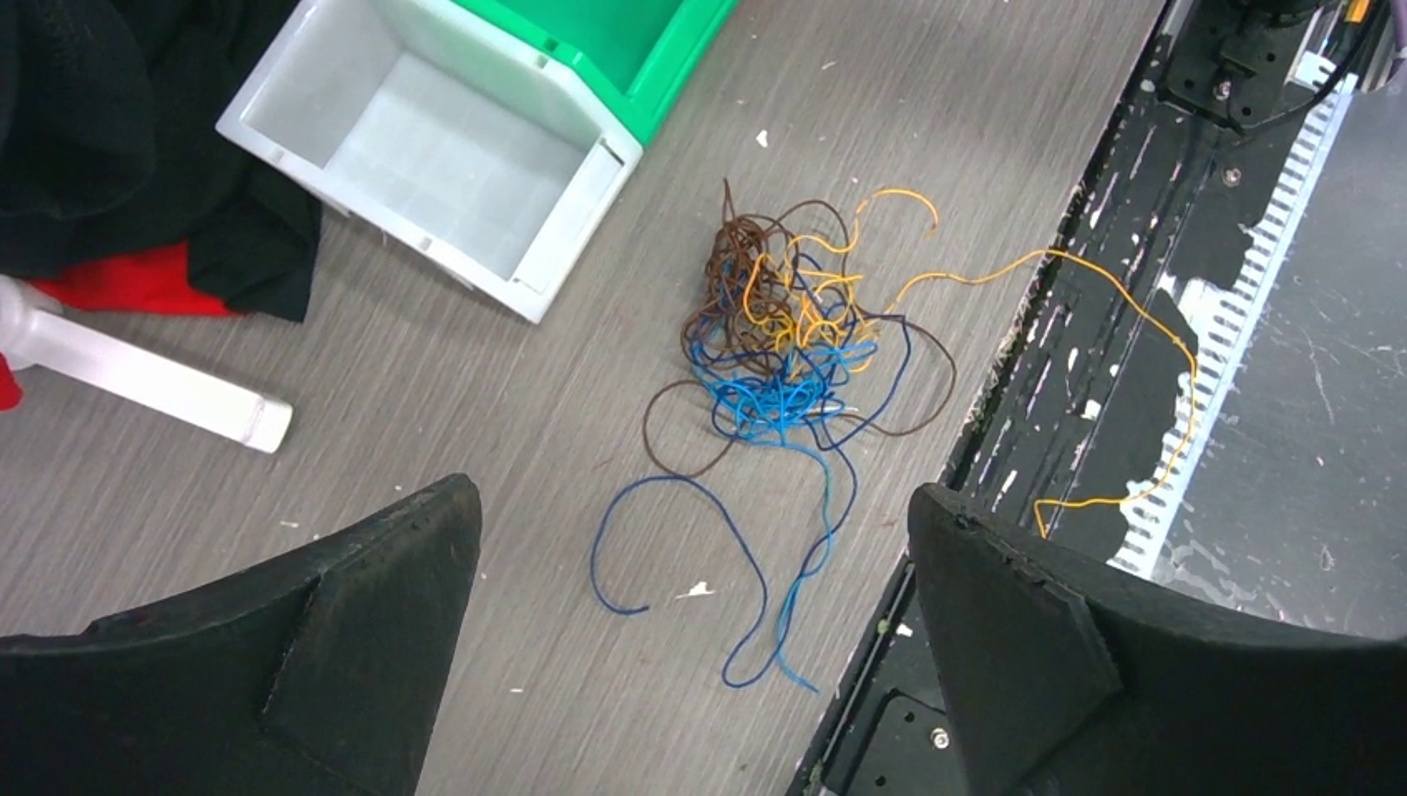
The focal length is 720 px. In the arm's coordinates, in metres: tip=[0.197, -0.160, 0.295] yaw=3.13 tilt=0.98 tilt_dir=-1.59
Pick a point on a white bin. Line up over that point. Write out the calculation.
White bin: at (427, 123)
Going straight down, the gripper lands at: (694, 484)
Gap right in the image: about -0.164 m
Gap up in the image: about 0.222 m
Image right, in the arm's axes = (cos(yaw), sin(yaw)) = (cos(3.13), sin(3.13)) = (-1.000, 0.012)
Image up, in the arm's axes = (-sin(yaw), cos(yaw)) = (-0.012, -1.000)
Move = gap right * image right + gap up * image up = -0.164 * (-1.000, 0.012) + 0.222 * (-0.012, -1.000) = (0.161, -0.224) m
New position = tip + move = (0.197, -0.160) + (0.161, -0.224) = (0.358, -0.384) m
Length of the move = sqrt(0.161^2 + (-0.224)^2) = 0.276 m
Lined up already (within 0.02 m)? 0.276 >= 0.02, so no
